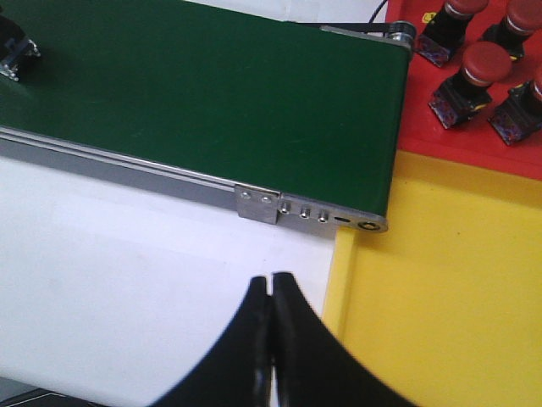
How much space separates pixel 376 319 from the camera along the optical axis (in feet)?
1.092

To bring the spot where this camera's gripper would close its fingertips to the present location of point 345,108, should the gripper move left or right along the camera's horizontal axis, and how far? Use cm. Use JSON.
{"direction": "right", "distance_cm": 5.7}

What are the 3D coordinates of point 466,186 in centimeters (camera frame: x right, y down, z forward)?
(17.4, -0.6, 36.9)

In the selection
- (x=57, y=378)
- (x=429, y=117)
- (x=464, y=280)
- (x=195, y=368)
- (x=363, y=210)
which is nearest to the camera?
(x=195, y=368)

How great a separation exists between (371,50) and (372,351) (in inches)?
9.43

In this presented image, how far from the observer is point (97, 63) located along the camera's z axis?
1.091 feet

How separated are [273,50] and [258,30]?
0.024 meters

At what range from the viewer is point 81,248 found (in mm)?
352

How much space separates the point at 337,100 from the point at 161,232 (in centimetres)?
18.3

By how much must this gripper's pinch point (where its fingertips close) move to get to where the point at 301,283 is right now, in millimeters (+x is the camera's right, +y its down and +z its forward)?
(24, 42, 228)

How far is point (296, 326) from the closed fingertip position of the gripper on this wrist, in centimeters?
3.2

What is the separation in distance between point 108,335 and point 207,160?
158 millimetres

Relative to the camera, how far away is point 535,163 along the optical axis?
38.3cm

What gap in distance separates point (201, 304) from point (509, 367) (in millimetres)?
243

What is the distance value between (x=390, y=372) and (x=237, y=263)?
145 mm

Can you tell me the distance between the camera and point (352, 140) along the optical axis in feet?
1.031

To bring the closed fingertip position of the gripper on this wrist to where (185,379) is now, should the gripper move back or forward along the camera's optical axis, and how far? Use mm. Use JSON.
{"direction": "back", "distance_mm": 48}

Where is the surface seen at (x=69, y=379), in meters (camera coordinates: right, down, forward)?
(-0.150, 0.140, 0.317)

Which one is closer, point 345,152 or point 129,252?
point 345,152

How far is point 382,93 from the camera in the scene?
12.96 inches

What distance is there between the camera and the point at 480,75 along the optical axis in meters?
0.330

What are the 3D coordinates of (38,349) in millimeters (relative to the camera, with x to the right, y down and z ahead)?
(-177, 120, 324)

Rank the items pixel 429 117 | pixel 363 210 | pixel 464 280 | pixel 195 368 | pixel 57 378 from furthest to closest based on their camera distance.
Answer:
pixel 429 117, pixel 464 280, pixel 57 378, pixel 363 210, pixel 195 368

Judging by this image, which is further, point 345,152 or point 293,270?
point 293,270

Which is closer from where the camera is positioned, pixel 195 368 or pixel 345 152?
pixel 195 368

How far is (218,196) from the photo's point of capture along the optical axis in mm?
359

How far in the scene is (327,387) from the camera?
0.064m
